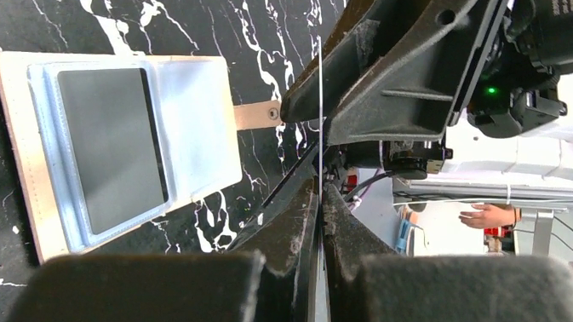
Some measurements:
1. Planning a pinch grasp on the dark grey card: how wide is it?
4.8 cm
